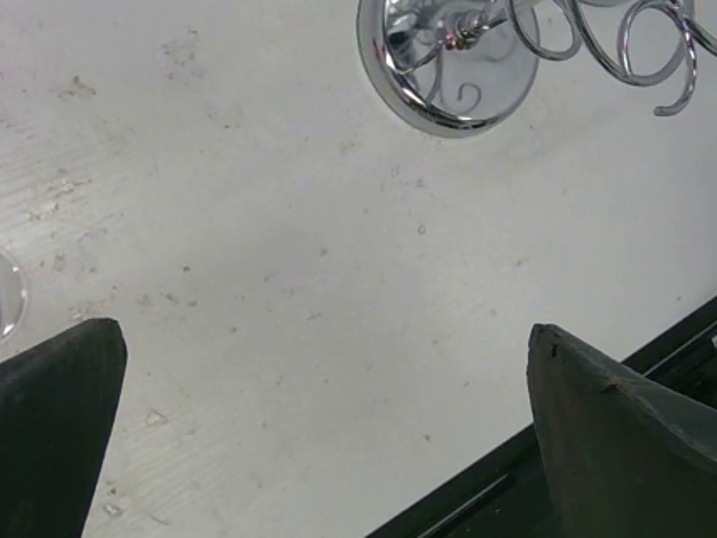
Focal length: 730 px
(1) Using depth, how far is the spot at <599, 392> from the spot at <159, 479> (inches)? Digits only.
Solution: 15.7
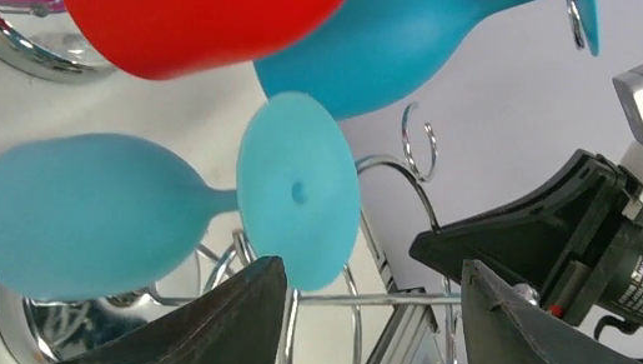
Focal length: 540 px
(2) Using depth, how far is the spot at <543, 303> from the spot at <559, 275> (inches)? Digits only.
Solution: 0.7
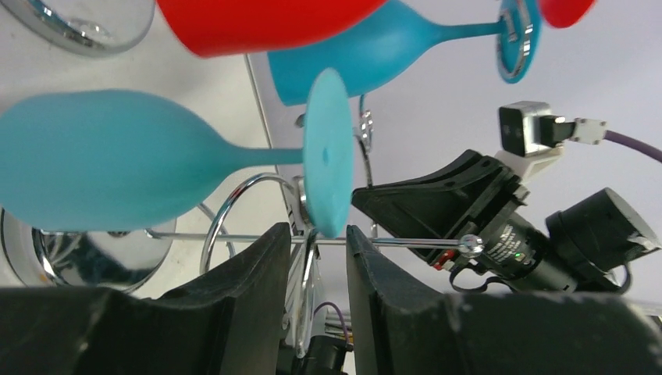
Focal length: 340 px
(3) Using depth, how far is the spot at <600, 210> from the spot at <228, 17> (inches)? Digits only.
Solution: 11.8
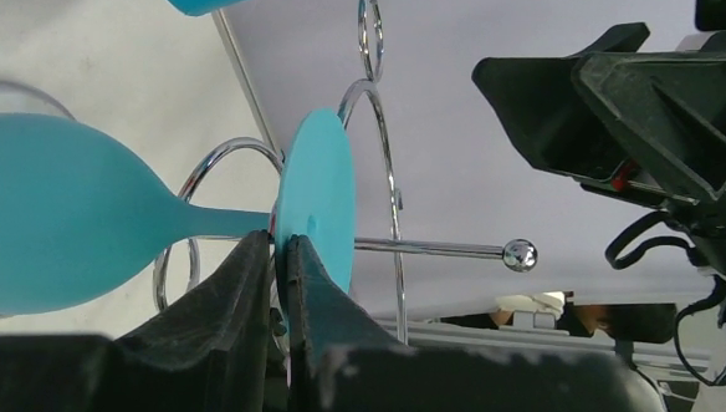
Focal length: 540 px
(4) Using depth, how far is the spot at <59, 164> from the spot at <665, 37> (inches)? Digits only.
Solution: 22.3
